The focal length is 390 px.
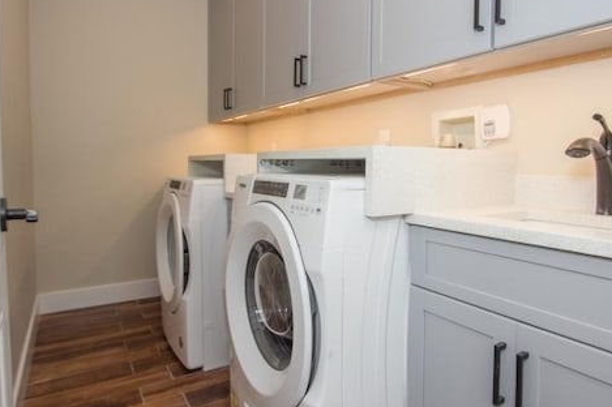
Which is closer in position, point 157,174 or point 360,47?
point 360,47

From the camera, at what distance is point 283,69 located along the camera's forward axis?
2.15 m

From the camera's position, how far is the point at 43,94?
279 centimetres

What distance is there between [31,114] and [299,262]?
8.37 ft

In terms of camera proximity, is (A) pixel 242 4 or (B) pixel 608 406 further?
(A) pixel 242 4

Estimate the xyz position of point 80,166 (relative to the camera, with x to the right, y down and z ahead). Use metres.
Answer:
(-1.59, -0.28, 2.95)

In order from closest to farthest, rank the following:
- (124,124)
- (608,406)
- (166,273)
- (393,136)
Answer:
1. (608,406)
2. (393,136)
3. (166,273)
4. (124,124)

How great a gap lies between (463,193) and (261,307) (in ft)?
2.76

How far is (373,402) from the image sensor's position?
121 cm

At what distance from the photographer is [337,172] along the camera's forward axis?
5.42ft

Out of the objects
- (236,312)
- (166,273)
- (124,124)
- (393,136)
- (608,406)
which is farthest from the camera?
(124,124)

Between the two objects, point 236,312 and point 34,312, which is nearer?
point 236,312

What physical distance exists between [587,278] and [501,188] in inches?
25.1

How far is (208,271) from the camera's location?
2119 mm

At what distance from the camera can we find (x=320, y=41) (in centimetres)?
180

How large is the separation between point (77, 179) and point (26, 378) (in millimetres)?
1390

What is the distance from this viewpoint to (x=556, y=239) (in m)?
0.81

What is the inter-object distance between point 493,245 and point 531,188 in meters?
0.56

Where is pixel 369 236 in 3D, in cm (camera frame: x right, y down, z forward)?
(19, 9, 115)

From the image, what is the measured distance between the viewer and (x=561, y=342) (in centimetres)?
83

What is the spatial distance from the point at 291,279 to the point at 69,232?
2.45 m

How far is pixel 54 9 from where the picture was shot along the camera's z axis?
2751 millimetres

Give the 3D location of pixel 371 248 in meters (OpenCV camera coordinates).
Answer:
(0.19, 0.13, 1.15)
